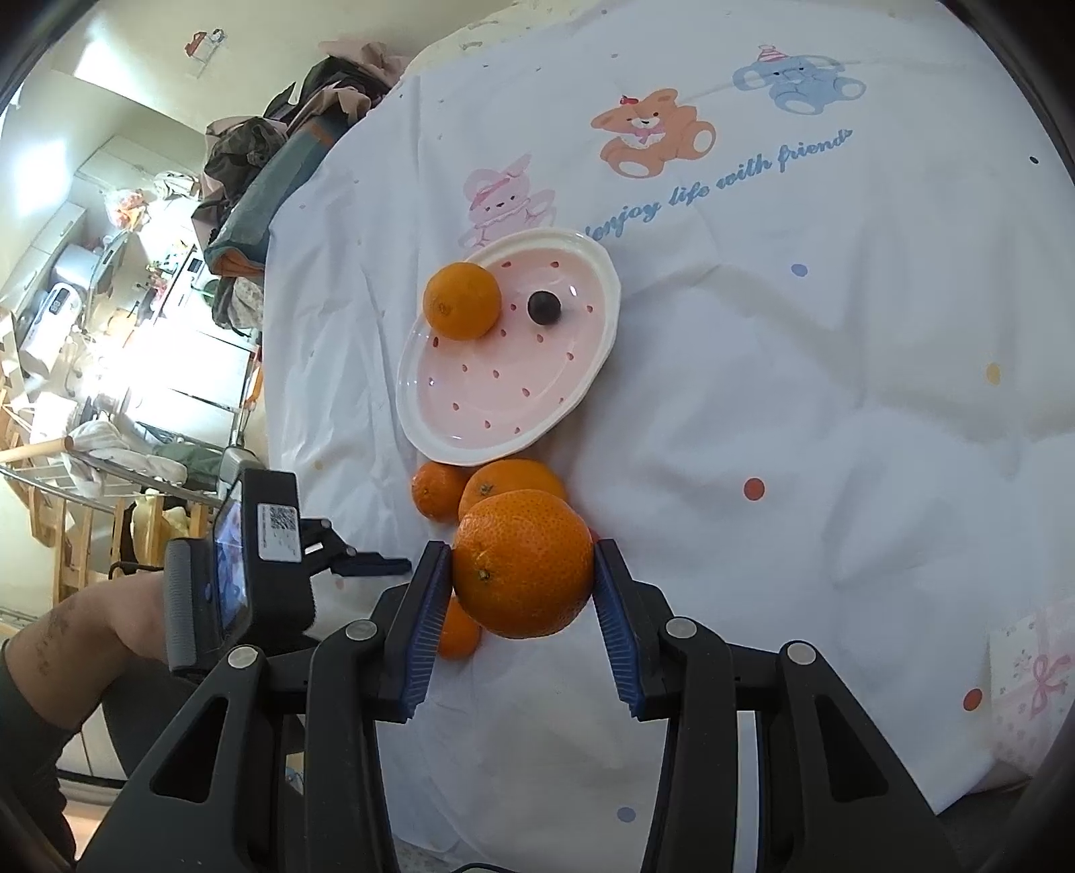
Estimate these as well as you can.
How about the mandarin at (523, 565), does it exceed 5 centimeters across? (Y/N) N.
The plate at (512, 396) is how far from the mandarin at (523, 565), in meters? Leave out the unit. 0.207
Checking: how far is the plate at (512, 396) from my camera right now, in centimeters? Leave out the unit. 29.3
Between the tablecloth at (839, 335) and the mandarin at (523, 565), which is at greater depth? tablecloth
